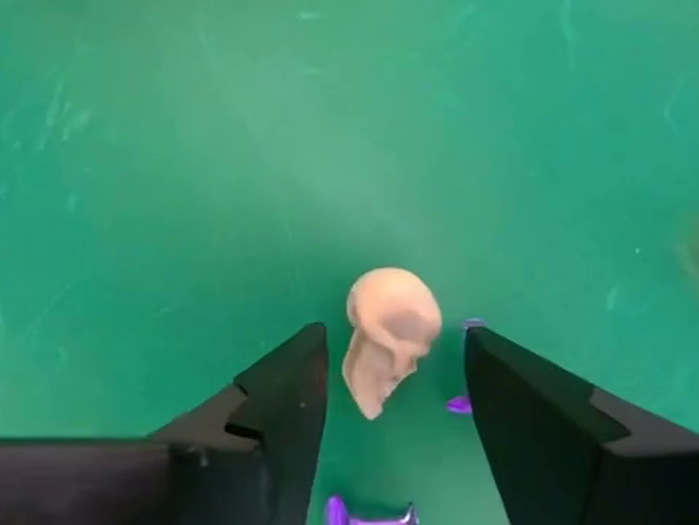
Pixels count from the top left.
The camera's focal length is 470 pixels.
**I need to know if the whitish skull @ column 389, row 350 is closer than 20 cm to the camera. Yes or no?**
Yes

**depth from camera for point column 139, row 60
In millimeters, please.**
Roughly 125 mm.

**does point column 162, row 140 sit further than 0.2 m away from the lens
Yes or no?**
No

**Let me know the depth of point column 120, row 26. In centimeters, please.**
It's about 12.5 cm away.

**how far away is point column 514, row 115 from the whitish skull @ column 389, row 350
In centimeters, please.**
Close to 7.1 cm.

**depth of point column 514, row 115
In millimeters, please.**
It's roughly 127 mm from the lens.

